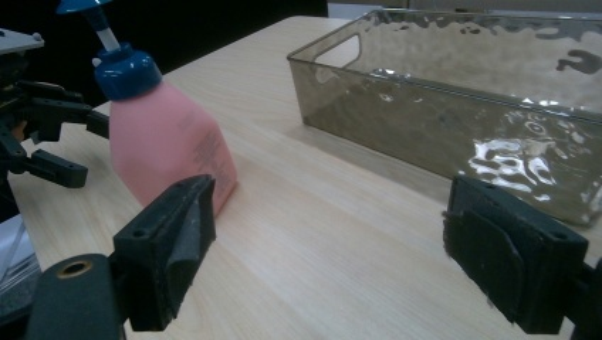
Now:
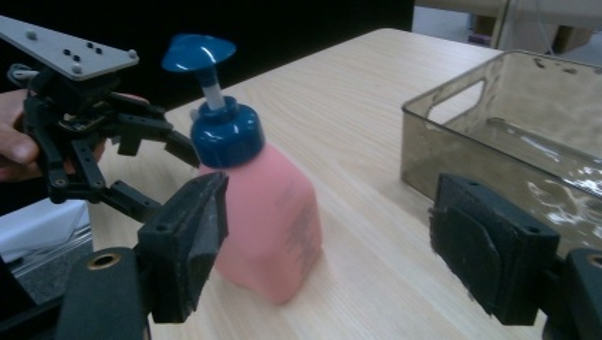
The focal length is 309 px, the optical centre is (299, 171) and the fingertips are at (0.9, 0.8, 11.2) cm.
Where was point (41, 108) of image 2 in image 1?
out of view
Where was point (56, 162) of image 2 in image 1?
out of view
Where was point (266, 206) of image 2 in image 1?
[168, 127]
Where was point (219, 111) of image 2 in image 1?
[114, 50]
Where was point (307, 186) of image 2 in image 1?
[208, 118]
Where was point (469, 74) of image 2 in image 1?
[343, 28]
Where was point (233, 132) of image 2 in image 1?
[129, 67]
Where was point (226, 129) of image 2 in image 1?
[123, 66]
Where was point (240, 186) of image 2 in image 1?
[142, 112]
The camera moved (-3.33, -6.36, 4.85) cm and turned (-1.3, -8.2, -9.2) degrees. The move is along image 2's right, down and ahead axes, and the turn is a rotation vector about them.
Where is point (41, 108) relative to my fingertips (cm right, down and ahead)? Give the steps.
Same point in image 1: out of view, so can't triangulate
Depth by eye ≈ 23.3 cm
Right of the camera ≈ -19.7 cm
Down from the camera ≈ -4.8 cm
From the fingertips = (right, down, depth) − fingertips = (-19.7, -4.8, 23.3) − (0.9, 0.8, 11.2) = (-20.6, -5.6, 12.1) cm
Would closing now pinch that exact spot? no
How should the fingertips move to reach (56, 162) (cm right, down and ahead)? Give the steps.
Same point in image 1: out of view, so can't triangulate
Depth by eye ≈ 21.7 cm
Right of the camera ≈ -17.3 cm
Down from the camera ≈ -0.6 cm
From the fingertips = (right, down, depth) − fingertips = (-17.3, -0.6, 21.7) − (0.9, 0.8, 11.2) = (-18.2, -1.4, 10.5) cm
Would closing now pinch that exact spot? no
